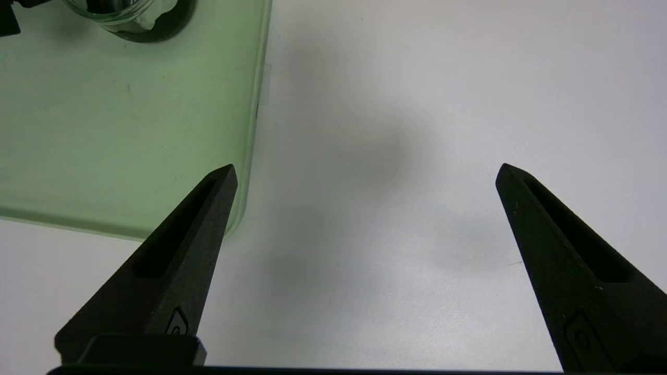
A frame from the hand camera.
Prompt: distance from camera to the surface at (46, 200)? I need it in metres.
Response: It's about 0.27 m away.

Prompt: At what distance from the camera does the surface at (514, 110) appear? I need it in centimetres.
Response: Roughly 23 cm.

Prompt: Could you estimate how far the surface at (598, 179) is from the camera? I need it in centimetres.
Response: I'd say 23 cm.

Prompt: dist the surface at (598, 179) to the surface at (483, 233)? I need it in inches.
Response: approx 3 in

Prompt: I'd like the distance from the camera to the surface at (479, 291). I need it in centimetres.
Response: That's 23 cm.

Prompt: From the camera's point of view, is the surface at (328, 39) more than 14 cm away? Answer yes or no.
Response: yes

